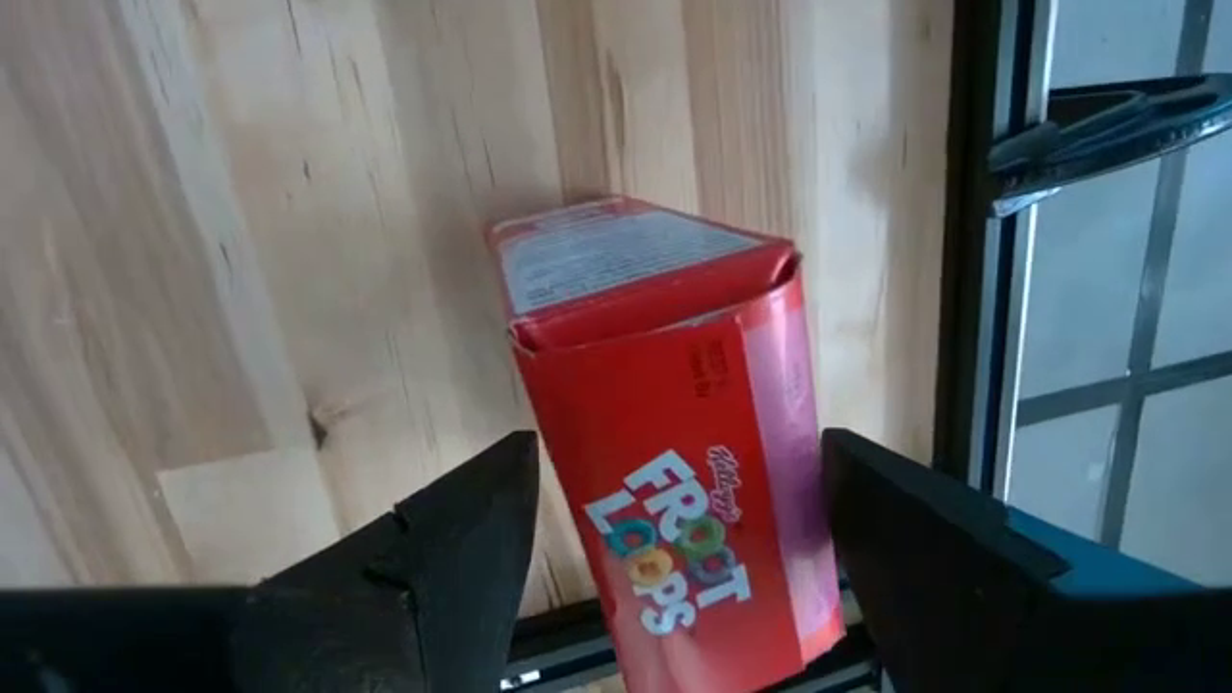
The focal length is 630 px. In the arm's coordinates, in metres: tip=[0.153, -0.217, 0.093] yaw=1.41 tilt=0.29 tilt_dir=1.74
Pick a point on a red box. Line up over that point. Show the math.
Red box: at (657, 295)
Spot straight below the gripper: (688, 454)
Gap right in the image ≈ -0.011 m
Gap up in the image ≈ 0.032 m
Image right, in the arm's axes = (cos(yaw), sin(yaw)) = (cos(1.41), sin(1.41)) = (0.160, 0.987)
Image up, in the arm's axes = (-sin(yaw), cos(yaw)) = (-0.987, 0.160)
Move = gap right × image right + gap up × image up = -0.011 × (0.160, 0.987) + 0.032 × (-0.987, 0.160) = (-0.033, -0.006) m
Target = tip + move = (0.153, -0.217) + (-0.033, -0.006) = (0.120, -0.223) m
Length of the move = √((-0.033)² + (-0.006)²) = 0.034 m
Lined up already (within 0.02 m)? 0.034 ≥ 0.02, so no
